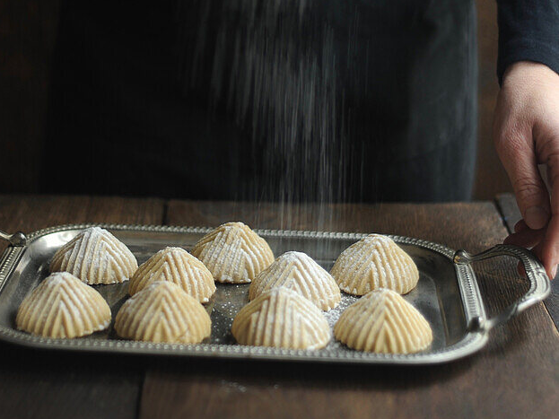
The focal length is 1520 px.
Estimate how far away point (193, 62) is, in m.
1.09
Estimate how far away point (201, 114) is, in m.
1.09
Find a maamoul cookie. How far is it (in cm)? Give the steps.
Position in the image: (282, 322)
Edges: (234, 318), (327, 326)
Apparent size = sqrt((327 - 234)^2 + (326 - 318)^2) = 93 px
Real size ≈ 5.2 cm
Distance from the camera = focal length * real size / apparent size = 1520 * 5.2 / 93 = 85.0 cm
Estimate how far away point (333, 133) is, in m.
1.13
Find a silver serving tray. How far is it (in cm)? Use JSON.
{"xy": [433, 293], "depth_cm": 90.5}
